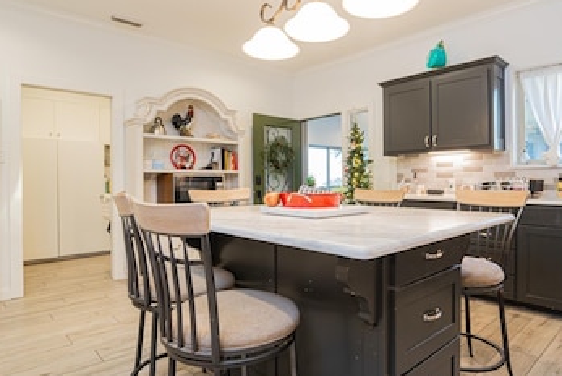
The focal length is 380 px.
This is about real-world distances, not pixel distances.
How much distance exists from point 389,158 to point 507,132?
1.50m

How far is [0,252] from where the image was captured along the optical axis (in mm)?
4040

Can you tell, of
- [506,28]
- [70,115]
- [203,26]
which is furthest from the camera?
[70,115]

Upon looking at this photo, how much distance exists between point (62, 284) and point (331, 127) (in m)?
6.25

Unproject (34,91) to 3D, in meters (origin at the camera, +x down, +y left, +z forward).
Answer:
(-1.32, 3.25, 5.52)

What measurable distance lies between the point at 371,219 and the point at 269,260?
0.52 metres

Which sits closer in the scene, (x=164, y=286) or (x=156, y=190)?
(x=164, y=286)

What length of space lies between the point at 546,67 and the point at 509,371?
9.72ft

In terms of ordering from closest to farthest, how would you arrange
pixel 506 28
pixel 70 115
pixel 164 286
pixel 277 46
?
pixel 164 286 < pixel 277 46 < pixel 506 28 < pixel 70 115

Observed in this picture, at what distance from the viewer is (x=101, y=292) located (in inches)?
164

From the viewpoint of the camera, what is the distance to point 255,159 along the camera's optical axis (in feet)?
18.6

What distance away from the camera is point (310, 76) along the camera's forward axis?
236 inches

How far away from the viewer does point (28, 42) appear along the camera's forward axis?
4.16m

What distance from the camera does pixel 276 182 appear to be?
5898mm

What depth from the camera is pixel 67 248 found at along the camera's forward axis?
595 cm

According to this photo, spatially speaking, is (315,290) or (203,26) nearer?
(315,290)

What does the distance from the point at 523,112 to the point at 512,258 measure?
1.56 meters

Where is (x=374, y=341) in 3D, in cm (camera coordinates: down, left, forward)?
(55, -35, 137)

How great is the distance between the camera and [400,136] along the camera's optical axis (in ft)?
14.2

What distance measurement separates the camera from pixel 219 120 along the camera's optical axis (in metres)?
5.59

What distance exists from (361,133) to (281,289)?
151 inches

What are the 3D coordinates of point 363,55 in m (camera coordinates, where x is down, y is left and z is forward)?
(-1.86, -1.20, 5.16)

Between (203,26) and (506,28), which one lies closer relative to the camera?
(506,28)
